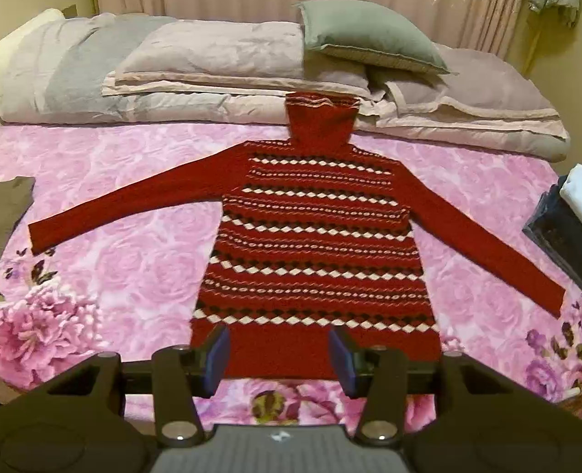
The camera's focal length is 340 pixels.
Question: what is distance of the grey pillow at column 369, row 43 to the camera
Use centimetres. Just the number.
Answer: 75.7

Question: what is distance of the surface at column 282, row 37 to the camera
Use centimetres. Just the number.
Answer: 88.7

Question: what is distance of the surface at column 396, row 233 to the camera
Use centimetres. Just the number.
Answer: 66.1

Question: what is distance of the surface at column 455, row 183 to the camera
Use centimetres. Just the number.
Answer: 81.0

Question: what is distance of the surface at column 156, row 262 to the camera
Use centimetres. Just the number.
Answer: 58.0

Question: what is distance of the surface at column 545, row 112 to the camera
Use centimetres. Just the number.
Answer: 87.1

